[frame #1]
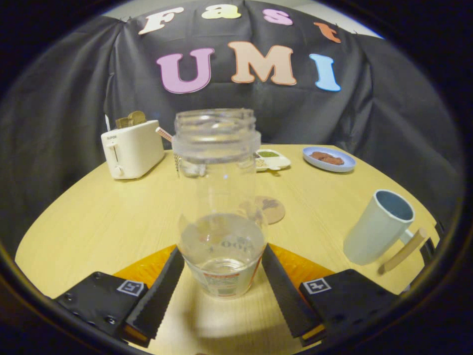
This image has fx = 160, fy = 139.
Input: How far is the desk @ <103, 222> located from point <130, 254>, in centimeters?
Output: 12.4 centimeters.
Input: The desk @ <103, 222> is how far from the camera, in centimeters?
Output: 24.4 centimeters.
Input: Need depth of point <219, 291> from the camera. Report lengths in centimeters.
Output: 12.1 centimeters.
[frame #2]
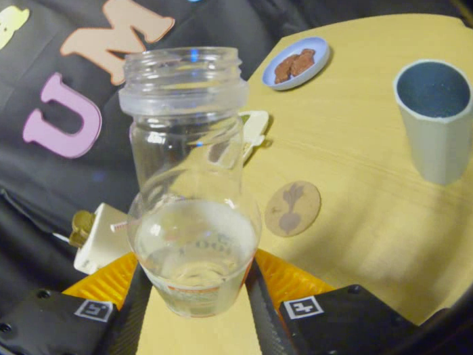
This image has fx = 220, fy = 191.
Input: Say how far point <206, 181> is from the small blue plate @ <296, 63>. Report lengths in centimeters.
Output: 55.4 centimeters.
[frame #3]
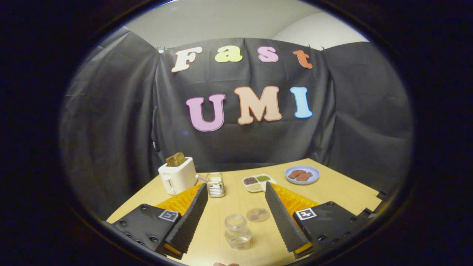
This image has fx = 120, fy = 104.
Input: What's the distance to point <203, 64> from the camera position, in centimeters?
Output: 79.1 centimeters.
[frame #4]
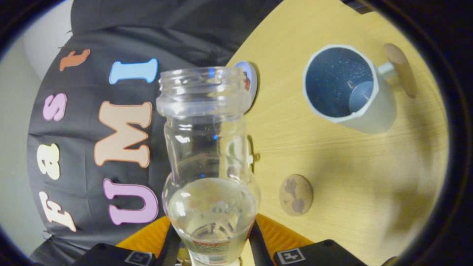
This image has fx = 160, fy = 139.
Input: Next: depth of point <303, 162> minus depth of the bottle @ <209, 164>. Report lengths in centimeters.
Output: 21.4 centimeters.
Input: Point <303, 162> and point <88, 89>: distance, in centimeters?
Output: 104.2 centimeters.
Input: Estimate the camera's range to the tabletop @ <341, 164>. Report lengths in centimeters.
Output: 21.6 centimeters.
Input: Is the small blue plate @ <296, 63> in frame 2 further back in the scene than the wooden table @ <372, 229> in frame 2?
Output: Yes.
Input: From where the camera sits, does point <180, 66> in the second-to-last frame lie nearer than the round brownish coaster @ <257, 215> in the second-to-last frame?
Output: No.
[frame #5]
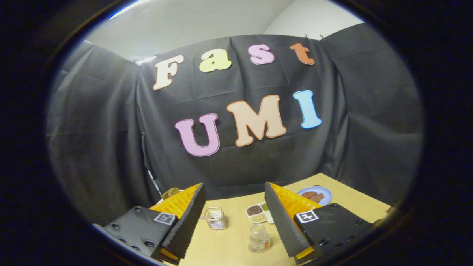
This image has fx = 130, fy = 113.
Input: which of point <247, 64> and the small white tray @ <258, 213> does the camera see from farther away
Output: Point <247, 64>.
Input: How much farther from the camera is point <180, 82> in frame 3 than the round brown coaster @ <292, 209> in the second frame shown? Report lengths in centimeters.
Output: 48.2 centimeters.
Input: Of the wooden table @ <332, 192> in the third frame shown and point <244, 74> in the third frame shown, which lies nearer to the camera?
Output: The wooden table @ <332, 192> in the third frame shown.
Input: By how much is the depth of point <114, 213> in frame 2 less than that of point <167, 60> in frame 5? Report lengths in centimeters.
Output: 34.0 centimeters.
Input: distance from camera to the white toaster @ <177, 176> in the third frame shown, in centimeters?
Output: 44.0 centimeters.
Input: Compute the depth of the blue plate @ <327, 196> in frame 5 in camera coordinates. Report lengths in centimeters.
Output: 42.7 centimeters.
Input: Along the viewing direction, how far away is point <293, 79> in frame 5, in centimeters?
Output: 82.0 centimeters.
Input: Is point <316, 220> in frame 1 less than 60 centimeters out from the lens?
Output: Yes.
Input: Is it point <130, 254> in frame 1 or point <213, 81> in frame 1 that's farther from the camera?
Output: Point <213, 81> in frame 1.
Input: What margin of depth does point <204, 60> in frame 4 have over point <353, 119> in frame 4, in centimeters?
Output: 73.0 centimeters.
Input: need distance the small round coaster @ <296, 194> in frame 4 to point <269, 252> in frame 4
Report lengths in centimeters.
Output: 24.2 centimeters.
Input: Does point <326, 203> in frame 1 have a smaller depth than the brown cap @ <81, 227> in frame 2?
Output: Yes.
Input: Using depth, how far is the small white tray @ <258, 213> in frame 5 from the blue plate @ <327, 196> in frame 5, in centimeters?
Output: 34.6 centimeters.
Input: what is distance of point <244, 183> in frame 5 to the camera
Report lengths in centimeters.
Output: 79.5 centimeters.
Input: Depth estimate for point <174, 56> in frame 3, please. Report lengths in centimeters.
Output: 73.8 centimeters.
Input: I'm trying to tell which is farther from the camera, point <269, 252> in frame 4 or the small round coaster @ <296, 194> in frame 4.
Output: The small round coaster @ <296, 194> in frame 4.
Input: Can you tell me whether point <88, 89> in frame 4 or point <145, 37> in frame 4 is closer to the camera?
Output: Point <88, 89> in frame 4.
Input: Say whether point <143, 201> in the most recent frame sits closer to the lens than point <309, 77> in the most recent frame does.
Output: Yes.
